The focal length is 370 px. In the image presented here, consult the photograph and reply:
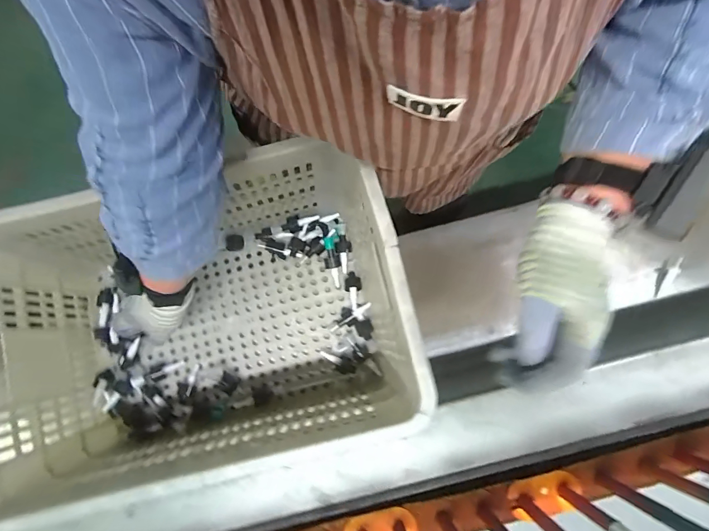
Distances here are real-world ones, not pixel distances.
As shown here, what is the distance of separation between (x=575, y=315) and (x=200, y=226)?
36.1 centimetres

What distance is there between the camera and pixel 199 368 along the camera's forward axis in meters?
0.639

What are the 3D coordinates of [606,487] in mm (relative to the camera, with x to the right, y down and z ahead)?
(293, 263, 462)

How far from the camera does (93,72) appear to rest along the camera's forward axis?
0.746 feet

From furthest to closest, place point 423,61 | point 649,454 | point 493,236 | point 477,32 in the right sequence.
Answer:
point 493,236
point 649,454
point 423,61
point 477,32

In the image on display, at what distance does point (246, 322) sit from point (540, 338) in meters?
0.495

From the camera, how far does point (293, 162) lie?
18.56 inches

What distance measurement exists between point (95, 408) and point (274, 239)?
407 millimetres

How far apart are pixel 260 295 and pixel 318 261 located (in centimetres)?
12.4

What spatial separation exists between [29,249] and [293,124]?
1.515ft

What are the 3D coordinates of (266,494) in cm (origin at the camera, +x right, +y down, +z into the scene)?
(-11.5, 29.8, 46.8)

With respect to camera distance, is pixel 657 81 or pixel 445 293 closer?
pixel 657 81

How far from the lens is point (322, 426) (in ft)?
1.499

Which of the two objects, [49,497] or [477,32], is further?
[49,497]

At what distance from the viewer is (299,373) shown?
0.660 m

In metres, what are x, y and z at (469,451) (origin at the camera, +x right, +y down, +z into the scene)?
(0.146, 0.241, 0.491)

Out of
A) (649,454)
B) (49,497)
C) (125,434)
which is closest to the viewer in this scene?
(49,497)

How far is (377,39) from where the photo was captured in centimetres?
20.4

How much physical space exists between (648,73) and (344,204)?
390 mm

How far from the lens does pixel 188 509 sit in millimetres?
456

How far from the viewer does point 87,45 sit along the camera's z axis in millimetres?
211

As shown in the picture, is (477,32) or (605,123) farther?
(605,123)

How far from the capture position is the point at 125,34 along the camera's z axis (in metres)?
0.209
